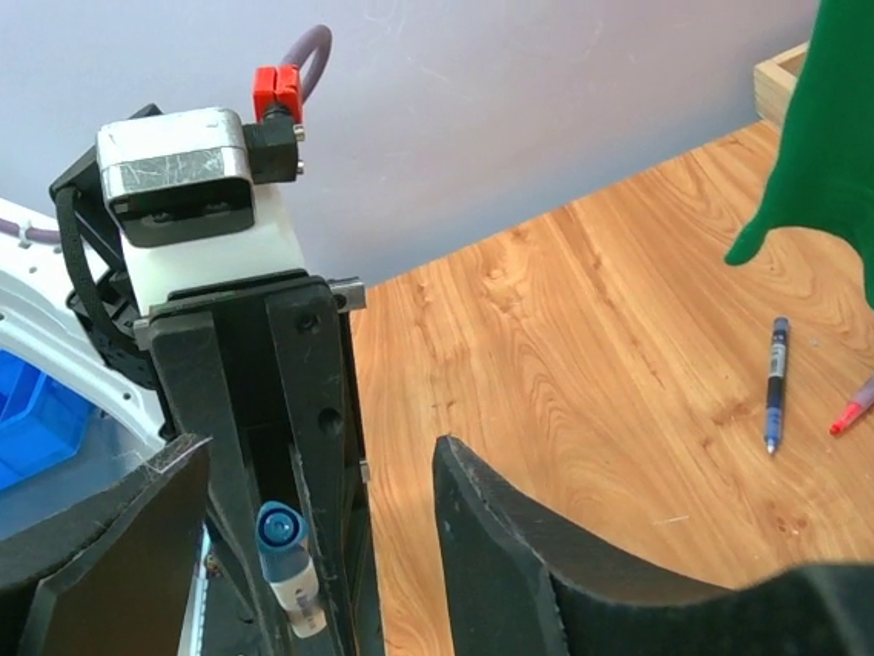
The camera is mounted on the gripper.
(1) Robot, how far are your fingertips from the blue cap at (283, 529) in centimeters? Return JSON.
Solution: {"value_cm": 3.4}
